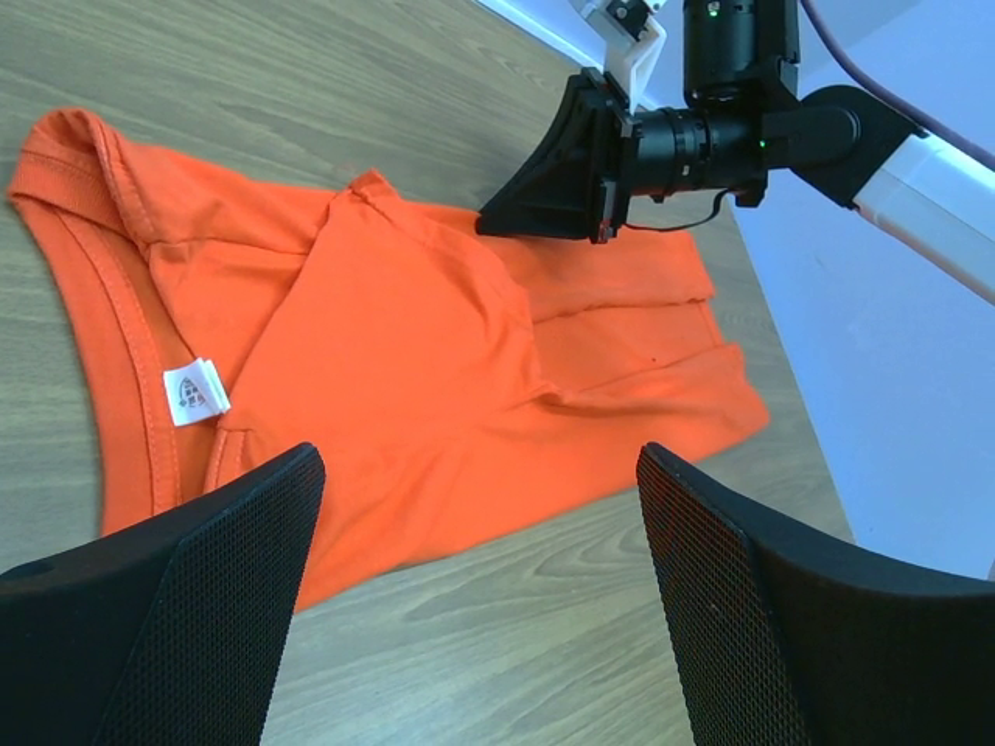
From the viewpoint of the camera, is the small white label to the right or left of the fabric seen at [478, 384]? left
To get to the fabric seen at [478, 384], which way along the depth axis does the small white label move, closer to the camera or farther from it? farther
